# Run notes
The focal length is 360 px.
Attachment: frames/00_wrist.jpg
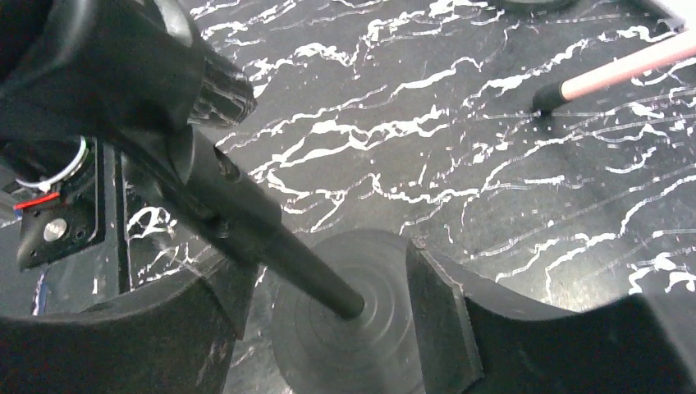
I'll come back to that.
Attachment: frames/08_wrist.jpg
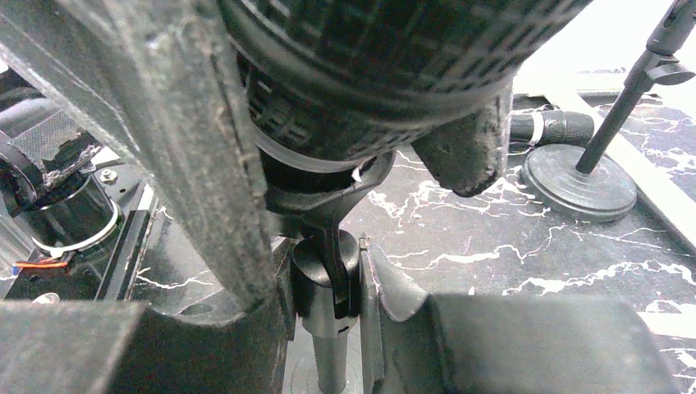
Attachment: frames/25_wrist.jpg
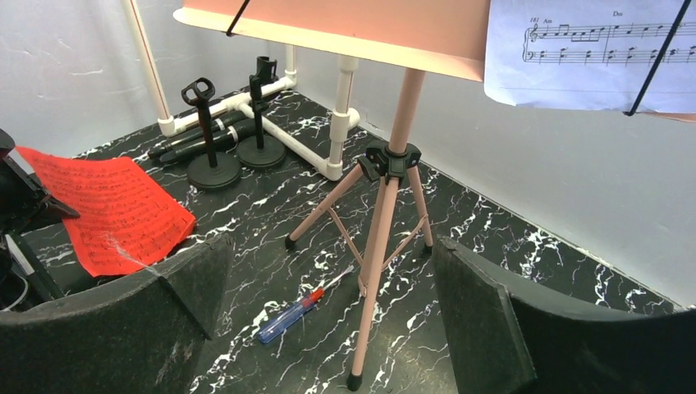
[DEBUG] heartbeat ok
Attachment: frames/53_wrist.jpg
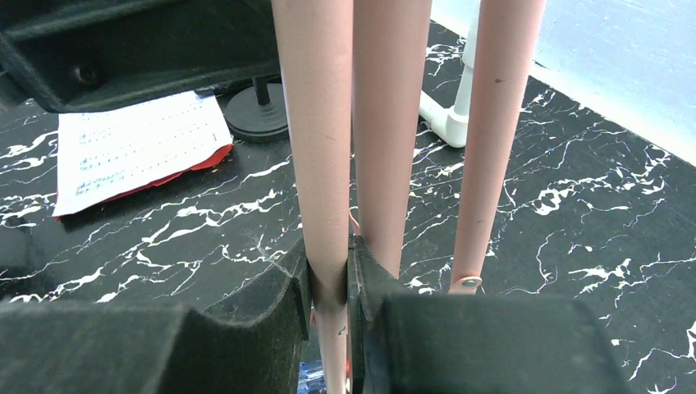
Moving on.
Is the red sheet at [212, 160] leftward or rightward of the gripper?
Left.
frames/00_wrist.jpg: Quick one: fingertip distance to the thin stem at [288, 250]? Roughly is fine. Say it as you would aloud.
Twenty millimetres.
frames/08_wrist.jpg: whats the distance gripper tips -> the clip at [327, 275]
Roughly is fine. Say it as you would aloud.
Forty-eight millimetres.
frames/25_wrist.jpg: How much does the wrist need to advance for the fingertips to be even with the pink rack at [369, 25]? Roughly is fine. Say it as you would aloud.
One hundred eighty-six millimetres.
